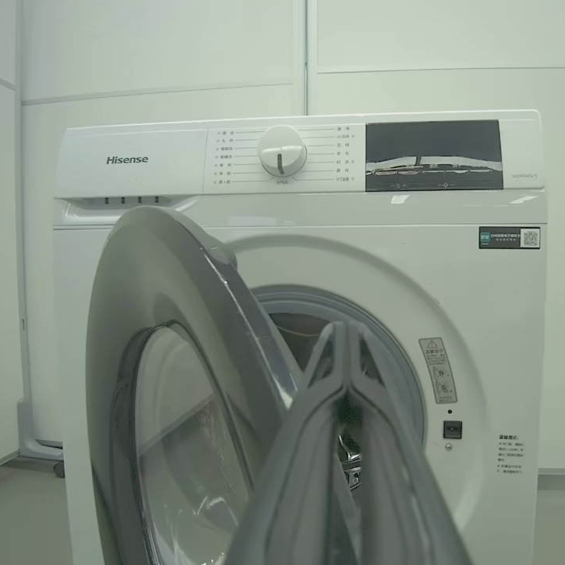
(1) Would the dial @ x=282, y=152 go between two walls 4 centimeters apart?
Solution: no
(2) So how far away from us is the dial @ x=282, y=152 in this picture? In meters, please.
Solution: It's about 0.418 meters away.
